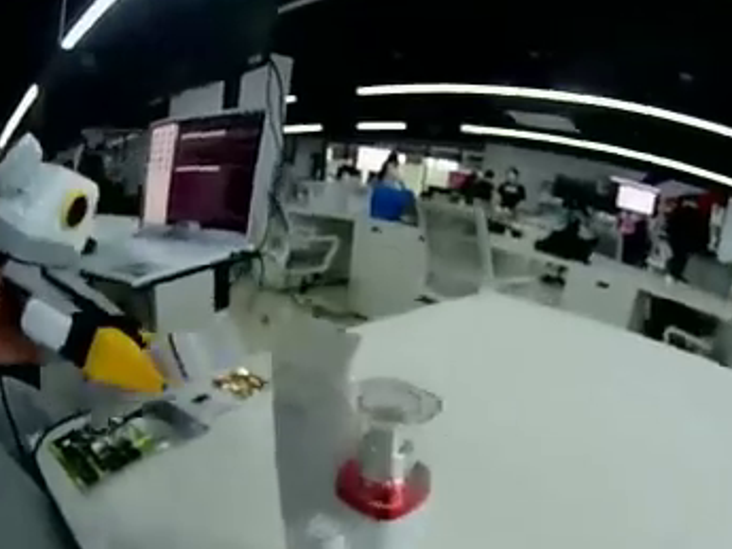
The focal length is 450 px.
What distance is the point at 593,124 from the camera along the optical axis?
189.32 inches

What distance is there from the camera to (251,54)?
57.3 centimetres

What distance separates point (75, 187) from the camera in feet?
0.82

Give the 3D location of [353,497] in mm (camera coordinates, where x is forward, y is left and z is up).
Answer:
(177, 7, -96)

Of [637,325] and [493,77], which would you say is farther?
[493,77]

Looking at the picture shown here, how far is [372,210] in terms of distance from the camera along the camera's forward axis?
3365 mm

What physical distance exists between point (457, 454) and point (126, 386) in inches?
13.14

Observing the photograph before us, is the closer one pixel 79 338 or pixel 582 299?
pixel 79 338

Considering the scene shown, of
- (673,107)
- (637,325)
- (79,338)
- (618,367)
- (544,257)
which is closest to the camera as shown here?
(79,338)

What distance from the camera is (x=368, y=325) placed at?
82.8cm

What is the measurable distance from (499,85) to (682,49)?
2.21 meters

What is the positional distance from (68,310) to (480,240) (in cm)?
199.9

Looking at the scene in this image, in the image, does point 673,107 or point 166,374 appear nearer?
point 166,374

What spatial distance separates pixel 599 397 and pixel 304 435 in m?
0.56

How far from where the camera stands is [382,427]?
17.6 cm

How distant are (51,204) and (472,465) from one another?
428 mm

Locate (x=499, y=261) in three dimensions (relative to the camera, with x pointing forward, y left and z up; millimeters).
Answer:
(2741, -830, 99)

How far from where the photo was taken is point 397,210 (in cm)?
331.4

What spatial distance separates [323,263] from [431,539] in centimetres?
299.0

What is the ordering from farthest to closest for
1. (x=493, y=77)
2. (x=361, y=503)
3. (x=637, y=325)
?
(x=493, y=77), (x=637, y=325), (x=361, y=503)

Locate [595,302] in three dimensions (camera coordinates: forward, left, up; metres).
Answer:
(2.284, -1.272, -0.105)

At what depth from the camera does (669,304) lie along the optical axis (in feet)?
7.20

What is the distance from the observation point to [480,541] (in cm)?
30.0
